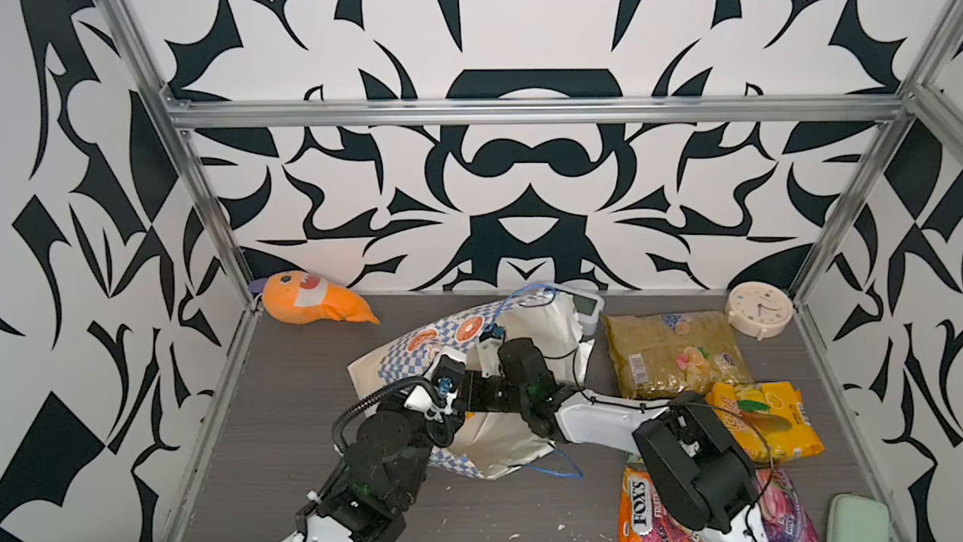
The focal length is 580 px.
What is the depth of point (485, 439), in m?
0.995
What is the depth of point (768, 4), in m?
0.845
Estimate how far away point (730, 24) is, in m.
0.864
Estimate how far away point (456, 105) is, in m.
0.963
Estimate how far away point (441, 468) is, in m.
0.799
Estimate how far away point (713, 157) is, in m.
1.036
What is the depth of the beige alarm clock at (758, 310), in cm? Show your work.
Physical size ≈ 13.0 cm
Opposite edges: (727, 297), (790, 322)
Apparent size = √((790 - 727)² + (322 - 297)²) = 68 px
Distance from the camera = focal length · physical size / apparent size = 580 · 13.0 / 68 = 110.9 cm
